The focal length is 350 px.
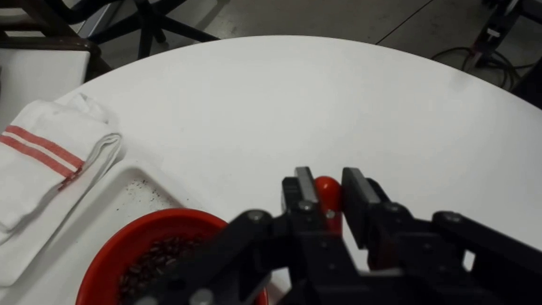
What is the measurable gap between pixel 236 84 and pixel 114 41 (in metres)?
1.329

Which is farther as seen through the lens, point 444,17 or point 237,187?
point 444,17

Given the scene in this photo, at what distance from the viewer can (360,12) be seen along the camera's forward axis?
4.750 feet

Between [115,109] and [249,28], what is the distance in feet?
3.707

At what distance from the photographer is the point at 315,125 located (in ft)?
1.335

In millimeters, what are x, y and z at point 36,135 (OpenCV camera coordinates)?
(-268, -20, 389)

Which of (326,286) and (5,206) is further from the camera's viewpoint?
(5,206)

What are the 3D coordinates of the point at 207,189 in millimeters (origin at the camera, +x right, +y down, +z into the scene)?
(-71, 41, 388)

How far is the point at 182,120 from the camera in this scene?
1.411 ft

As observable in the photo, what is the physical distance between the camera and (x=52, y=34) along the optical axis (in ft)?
2.373

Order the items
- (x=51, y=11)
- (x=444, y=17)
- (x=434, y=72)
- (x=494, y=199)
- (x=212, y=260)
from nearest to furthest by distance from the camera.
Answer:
1. (x=212, y=260)
2. (x=494, y=199)
3. (x=434, y=72)
4. (x=51, y=11)
5. (x=444, y=17)

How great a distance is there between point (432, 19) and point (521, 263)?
1521mm

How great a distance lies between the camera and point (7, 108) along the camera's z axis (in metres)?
0.698

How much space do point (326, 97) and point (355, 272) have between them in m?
0.348

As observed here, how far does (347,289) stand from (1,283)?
1.214ft

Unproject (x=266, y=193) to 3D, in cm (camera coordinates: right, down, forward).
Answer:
(-0.5, 4.5, 37.9)

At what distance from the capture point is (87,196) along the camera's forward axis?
0.358 metres

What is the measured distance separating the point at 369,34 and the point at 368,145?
3.764 feet

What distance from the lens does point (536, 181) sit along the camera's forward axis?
1.166ft

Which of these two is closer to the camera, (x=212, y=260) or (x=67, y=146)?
(x=212, y=260)

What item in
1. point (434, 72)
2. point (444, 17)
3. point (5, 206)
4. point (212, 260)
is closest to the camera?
point (212, 260)

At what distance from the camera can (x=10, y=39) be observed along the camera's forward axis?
75.7 centimetres

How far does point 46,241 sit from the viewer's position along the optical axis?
34.0cm
